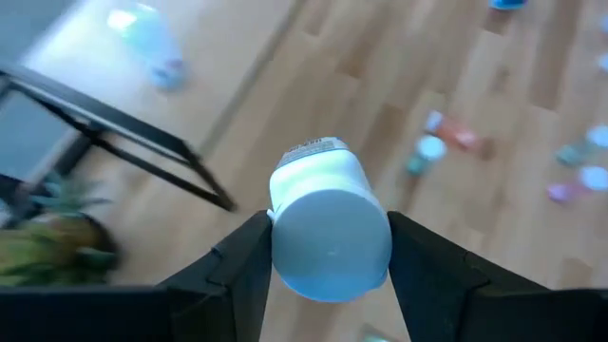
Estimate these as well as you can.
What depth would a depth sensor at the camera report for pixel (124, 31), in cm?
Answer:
~21.3 centimeters.
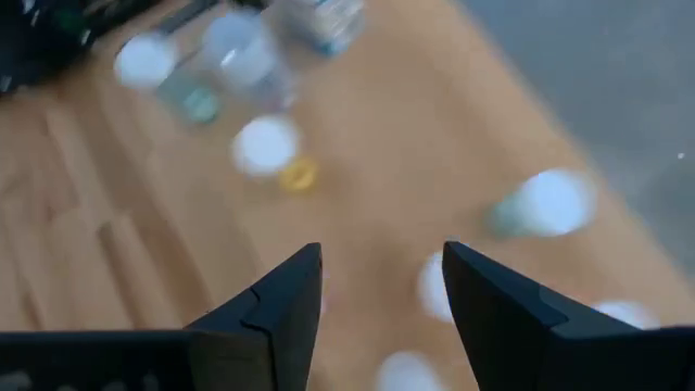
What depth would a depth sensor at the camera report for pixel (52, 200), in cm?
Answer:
~40.1 centimeters.
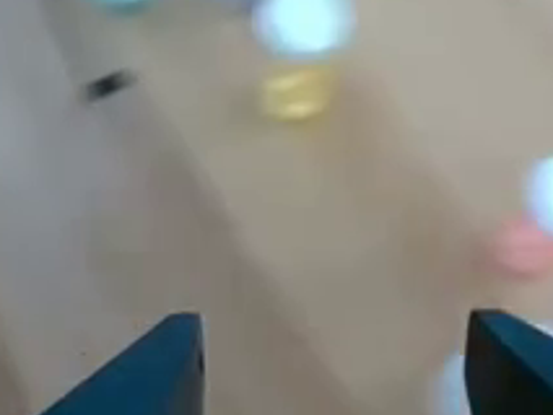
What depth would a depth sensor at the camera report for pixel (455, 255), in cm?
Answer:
~31.7 centimeters.
